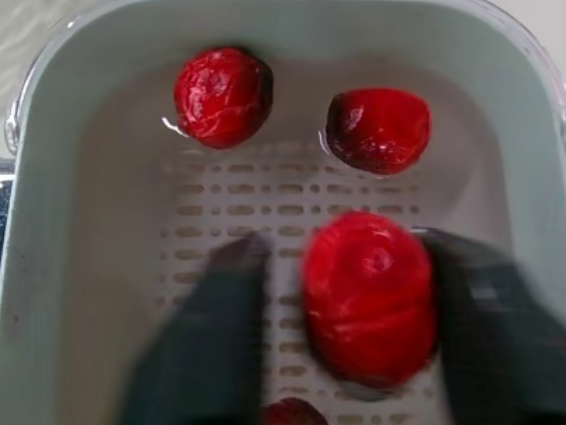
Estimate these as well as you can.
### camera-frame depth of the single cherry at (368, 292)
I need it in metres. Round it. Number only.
0.08

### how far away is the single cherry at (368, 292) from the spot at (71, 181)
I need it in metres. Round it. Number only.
0.11

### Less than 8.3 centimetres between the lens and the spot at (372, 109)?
no

